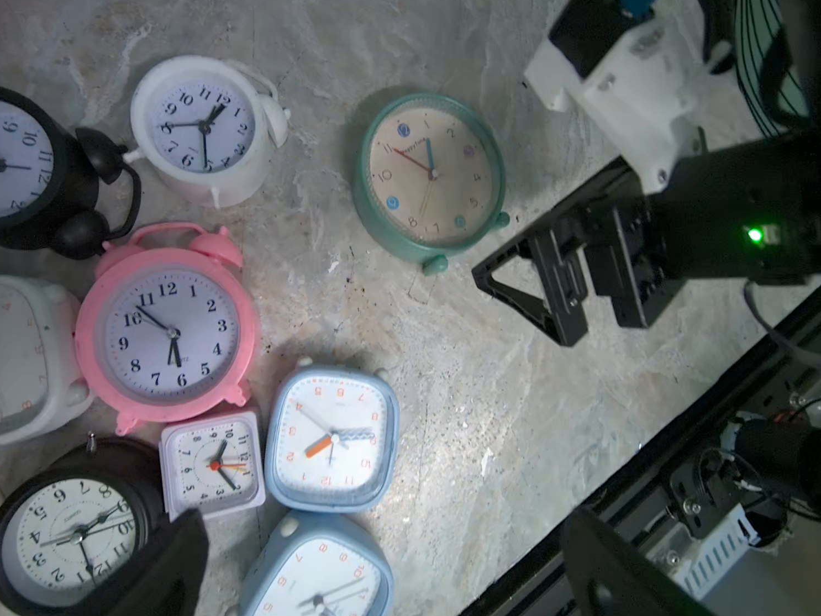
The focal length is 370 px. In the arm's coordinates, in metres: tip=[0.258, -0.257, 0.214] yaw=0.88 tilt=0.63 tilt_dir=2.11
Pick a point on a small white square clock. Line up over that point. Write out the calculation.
Small white square clock: pixel (210, 447)
Spot straight below the gripper: (326, 414)
Offset right in the image ≈ -0.078 m
Offset up in the image ≈ -0.018 m
Image right, in the arm's axes = (cos(yaw), sin(yaw)) = (cos(0.88), sin(0.88)) = (0.637, 0.771)
Image up, in the arm's axes = (-sin(yaw), cos(yaw)) = (-0.771, 0.637)
Move = offset right * image right + offset up * image up = -0.078 * (0.637, 0.771) + (-0.018) * (-0.771, 0.637) = (-0.036, -0.072) m
New position = tip + move = (0.258, -0.257) + (-0.036, -0.072) = (0.222, -0.329) m
Distance to move = sqrt((-0.036)^2 + (-0.072)^2) = 0.080 m
Lined up before the move (within 0.02 m)? 0.080 >= 0.02, so no
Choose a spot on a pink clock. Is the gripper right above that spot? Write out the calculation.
Pink clock: pixel (169, 321)
Spot straight below the gripper: (326, 414)
Offset right in the image ≈ -0.106 m
Offset up in the image ≈ 0.062 m
Image right, in the arm's axes = (cos(yaw), sin(yaw)) = (cos(0.88), sin(0.88)) = (0.637, 0.771)
Image up, in the arm's axes = (-sin(yaw), cos(yaw)) = (-0.771, 0.637)
Move = offset right * image right + offset up * image up = -0.106 * (0.637, 0.771) + 0.062 * (-0.771, 0.637) = (-0.115, -0.042) m
New position = tip + move = (0.258, -0.257) + (-0.115, -0.042) = (0.143, -0.299) m
Distance to move = sqrt((-0.115)^2 + (-0.042)^2) = 0.122 m
Lined up (within 0.02 m)? 0.122 >= 0.02, so no
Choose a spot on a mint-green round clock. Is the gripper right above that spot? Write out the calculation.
Mint-green round clock: pixel (431, 180)
Spot straight below the gripper: (326, 414)
Offset right in the image ≈ 0.083 m
Offset up in the image ≈ 0.173 m
Image right, in the arm's axes = (cos(yaw), sin(yaw)) = (cos(0.88), sin(0.88)) = (0.637, 0.771)
Image up, in the arm's axes = (-sin(yaw), cos(yaw)) = (-0.771, 0.637)
Move = offset right * image right + offset up * image up = 0.083 * (0.637, 0.771) + 0.173 * (-0.771, 0.637) = (-0.081, 0.174) m
New position = tip + move = (0.258, -0.257) + (-0.081, 0.174) = (0.177, -0.083) m
Distance to move = sqrt((-0.081)^2 + 0.174^2) = 0.192 m
Lined up (within 0.02 m)? 0.192 >= 0.02, so no
